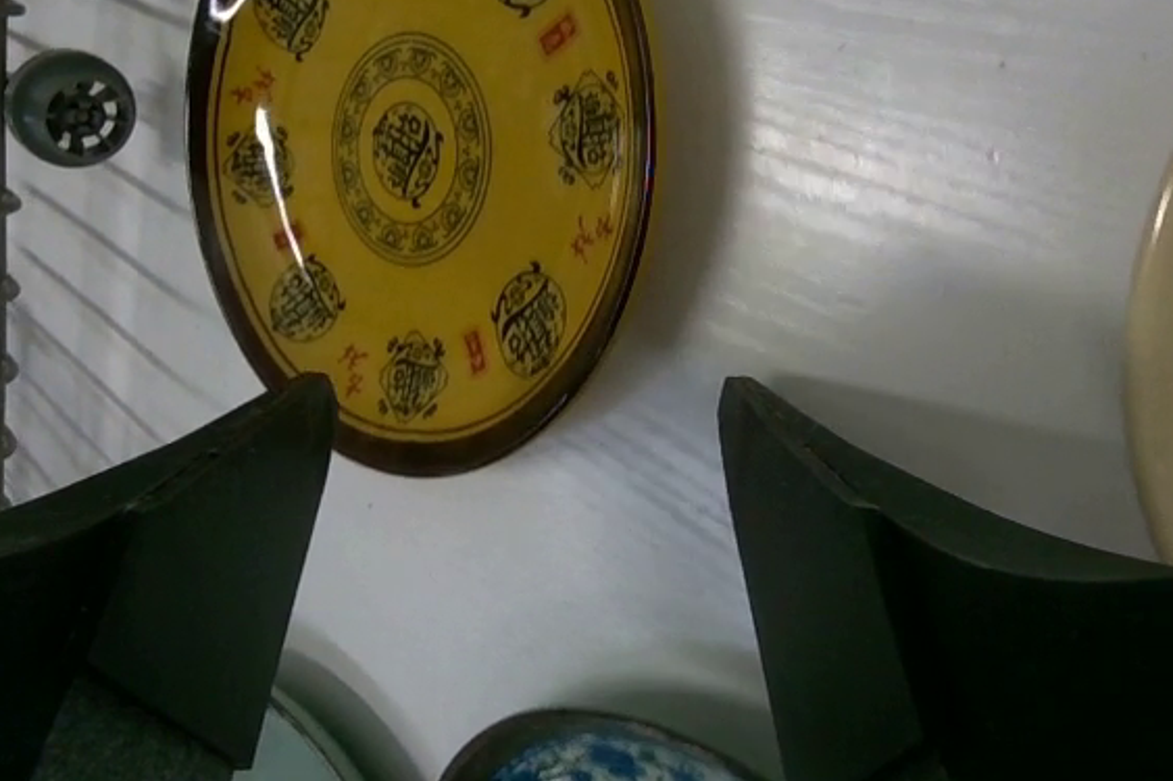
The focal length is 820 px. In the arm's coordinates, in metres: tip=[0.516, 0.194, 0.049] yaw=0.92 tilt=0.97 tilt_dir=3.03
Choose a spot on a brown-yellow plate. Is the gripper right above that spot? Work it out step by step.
Brown-yellow plate: at (423, 130)
Spot straight below the gripper: (570, 380)
Offset right in the image ≈ -0.046 m
Offset up in the image ≈ 0.052 m
Image right, in the arm's axes = (cos(yaw), sin(yaw)) = (cos(0.92), sin(0.92)) = (0.606, 0.796)
Image up, in the arm's axes = (-sin(yaw), cos(yaw)) = (-0.796, 0.606)
Move = offset right * image right + offset up * image up = -0.046 * (0.606, 0.796) + 0.052 * (-0.796, 0.606) = (-0.069, -0.005) m
Target = tip + move = (0.516, 0.194) + (-0.069, -0.005) = (0.447, 0.189) m
Length of the move = sqrt((-0.069)^2 + (-0.005)^2) = 0.069 m
Lined up (within 0.02 m)? 0.069 >= 0.02, so no
